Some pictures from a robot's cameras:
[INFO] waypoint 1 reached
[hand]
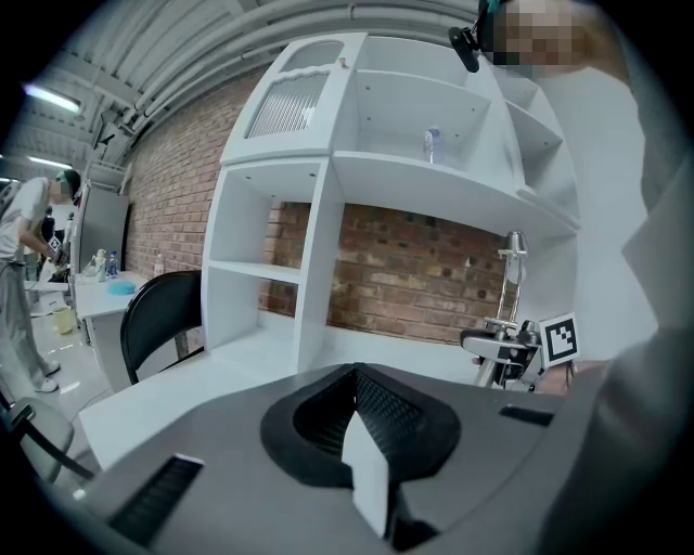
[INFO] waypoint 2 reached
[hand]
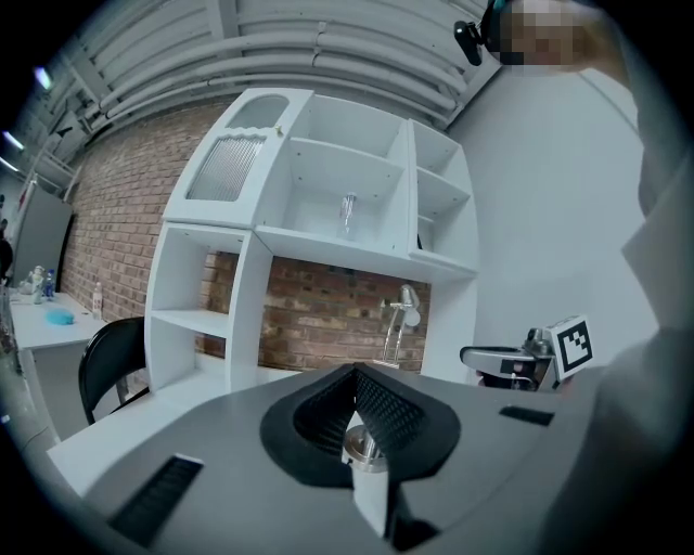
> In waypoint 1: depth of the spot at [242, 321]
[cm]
47.4
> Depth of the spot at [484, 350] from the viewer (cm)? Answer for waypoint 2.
18.1
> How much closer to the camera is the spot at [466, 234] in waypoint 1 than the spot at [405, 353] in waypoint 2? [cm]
18.7
